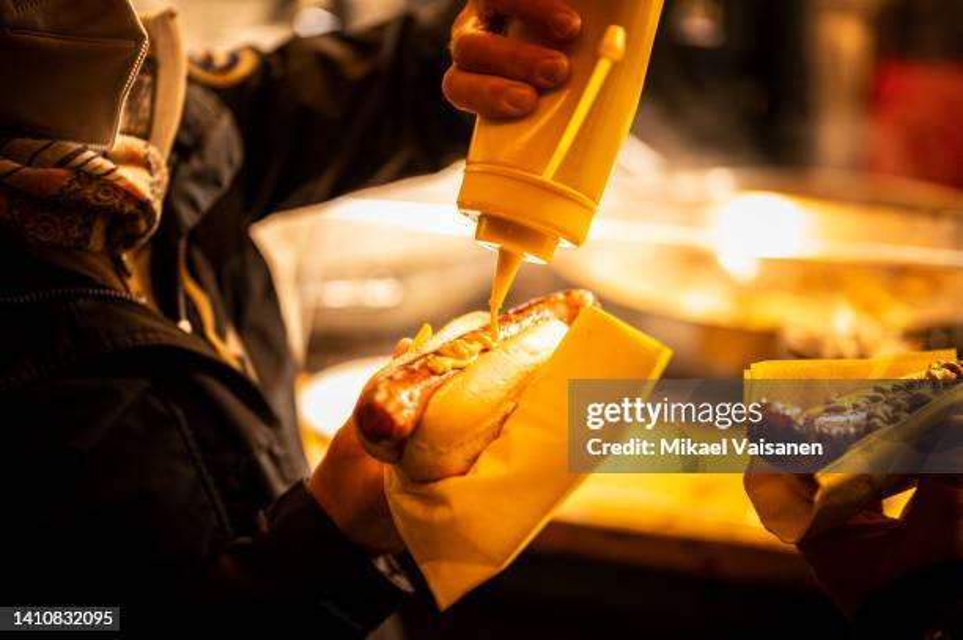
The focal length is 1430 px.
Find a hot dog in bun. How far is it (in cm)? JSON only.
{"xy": [461, 386], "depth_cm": 78.8}
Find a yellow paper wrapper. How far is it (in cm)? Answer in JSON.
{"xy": [515, 466], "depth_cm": 75.6}
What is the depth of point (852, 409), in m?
0.747
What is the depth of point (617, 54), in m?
0.751
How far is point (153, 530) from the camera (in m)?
0.840
